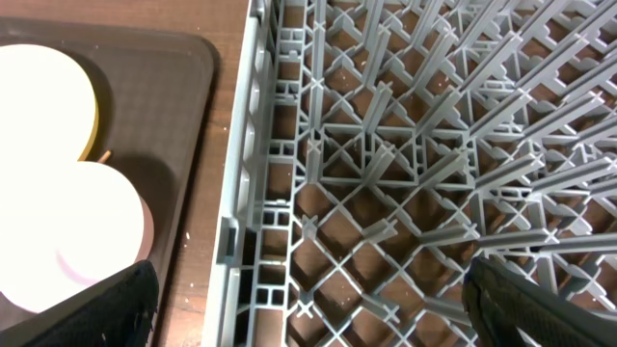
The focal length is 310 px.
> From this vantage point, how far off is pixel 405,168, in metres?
0.300 m
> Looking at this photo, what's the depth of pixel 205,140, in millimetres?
325 mm
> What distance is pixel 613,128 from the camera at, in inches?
11.7 in
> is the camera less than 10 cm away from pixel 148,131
no
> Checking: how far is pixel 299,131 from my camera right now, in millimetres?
314 mm
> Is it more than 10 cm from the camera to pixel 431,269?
yes
